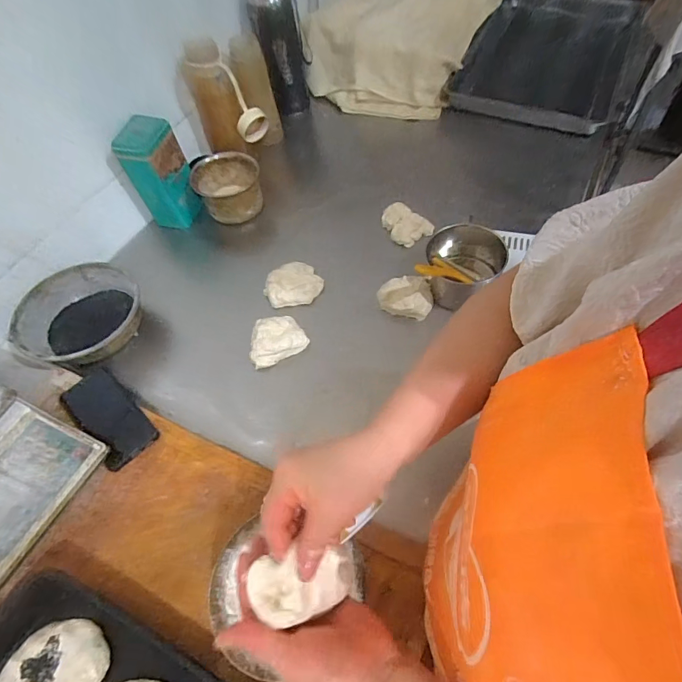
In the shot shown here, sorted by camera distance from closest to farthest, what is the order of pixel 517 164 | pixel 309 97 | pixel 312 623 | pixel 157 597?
pixel 312 623 < pixel 157 597 < pixel 517 164 < pixel 309 97

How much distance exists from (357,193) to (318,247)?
0.130 meters

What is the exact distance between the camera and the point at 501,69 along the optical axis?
1041mm

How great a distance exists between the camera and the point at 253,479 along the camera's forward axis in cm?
56.2

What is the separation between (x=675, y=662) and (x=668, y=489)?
64 mm

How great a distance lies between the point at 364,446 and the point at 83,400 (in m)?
0.533

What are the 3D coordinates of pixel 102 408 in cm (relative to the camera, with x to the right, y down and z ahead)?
(-35.1, 10.4, 66.8)

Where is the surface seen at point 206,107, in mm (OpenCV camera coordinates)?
(-239, -424, 834)

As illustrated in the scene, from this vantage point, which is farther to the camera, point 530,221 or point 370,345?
point 530,221

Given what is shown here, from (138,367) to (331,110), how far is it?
66.6 centimetres

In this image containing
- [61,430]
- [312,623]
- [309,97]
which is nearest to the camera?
[312,623]

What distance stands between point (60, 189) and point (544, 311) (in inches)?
30.30

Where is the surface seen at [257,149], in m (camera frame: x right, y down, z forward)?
(-0.160, -0.383, 0.904)

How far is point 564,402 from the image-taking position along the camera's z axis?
23.7cm

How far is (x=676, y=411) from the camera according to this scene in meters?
0.176

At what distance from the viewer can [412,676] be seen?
288mm

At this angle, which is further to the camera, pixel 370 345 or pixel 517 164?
pixel 517 164

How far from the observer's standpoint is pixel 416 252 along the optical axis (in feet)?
2.654

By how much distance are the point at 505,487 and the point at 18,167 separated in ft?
2.608

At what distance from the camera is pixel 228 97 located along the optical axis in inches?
31.71

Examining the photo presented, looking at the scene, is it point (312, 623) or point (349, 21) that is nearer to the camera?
point (312, 623)

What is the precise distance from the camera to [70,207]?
766 mm

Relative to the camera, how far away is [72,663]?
17.65 inches
